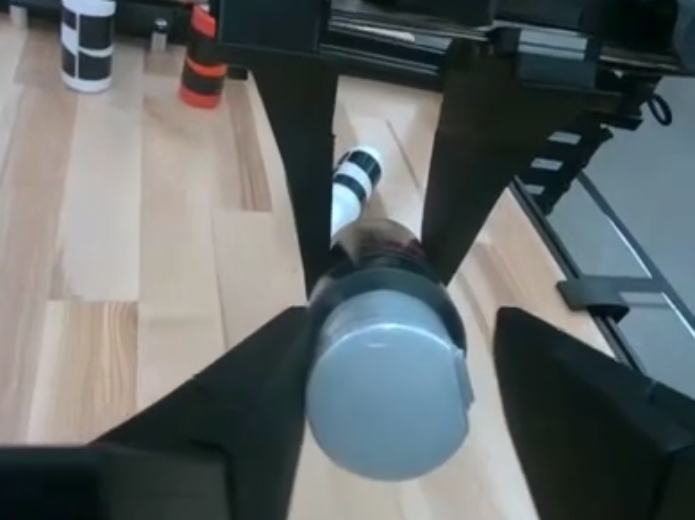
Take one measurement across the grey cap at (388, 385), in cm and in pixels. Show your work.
True size ~ 2.6 cm
Endpoints: (308, 385), (468, 385)
Size in pixels = 468 - 308 = 160 px
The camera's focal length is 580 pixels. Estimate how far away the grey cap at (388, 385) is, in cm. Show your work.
Distance = focal length * true size / size in pixels = 580 * 2.6 / 160 = 9.4 cm
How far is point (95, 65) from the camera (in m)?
0.413
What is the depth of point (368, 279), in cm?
11.4
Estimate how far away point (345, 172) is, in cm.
40.3
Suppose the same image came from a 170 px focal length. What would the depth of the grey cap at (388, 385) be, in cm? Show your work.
Distance = focal length * true size / size in pixels = 170 * 2.6 / 160 = 2.8 cm
